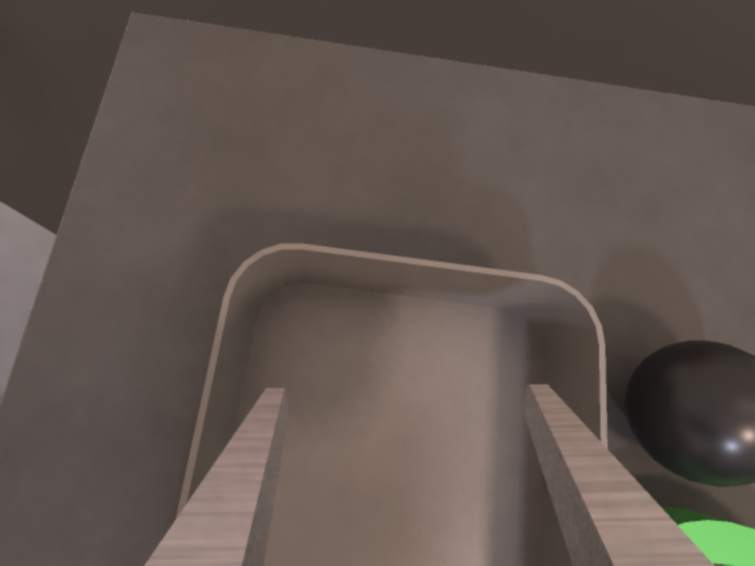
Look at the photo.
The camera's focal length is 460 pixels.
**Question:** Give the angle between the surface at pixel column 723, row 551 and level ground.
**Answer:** 0°

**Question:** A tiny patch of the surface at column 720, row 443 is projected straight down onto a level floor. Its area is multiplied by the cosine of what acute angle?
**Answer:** 38°

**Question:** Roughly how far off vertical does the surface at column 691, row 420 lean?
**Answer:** 40°

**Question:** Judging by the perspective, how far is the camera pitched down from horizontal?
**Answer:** 74°

